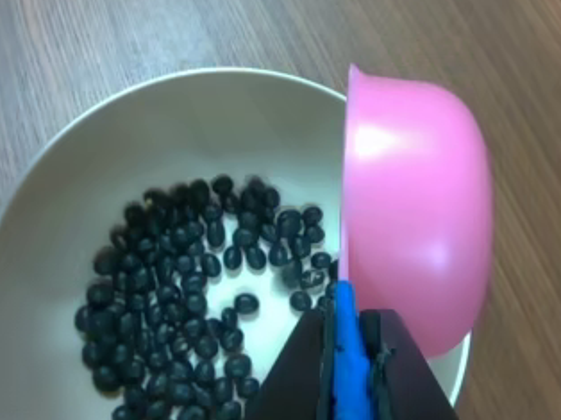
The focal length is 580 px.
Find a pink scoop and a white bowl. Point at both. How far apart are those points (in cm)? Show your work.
Pink scoop: pixel (417, 163), depth ≈ 13.2 cm
White bowl: pixel (206, 124), depth ≈ 25.2 cm
Difference across the image ≈ 7.9 cm
Depth difference = 25.2 - 13.2 = 12.0 cm
Distance = √(difference across the image² + depth difference²) = √(7.9² + 12.0²) = 14.4 cm
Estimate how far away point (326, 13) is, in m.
0.392
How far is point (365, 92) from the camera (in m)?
0.143
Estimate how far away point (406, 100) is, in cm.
14.3
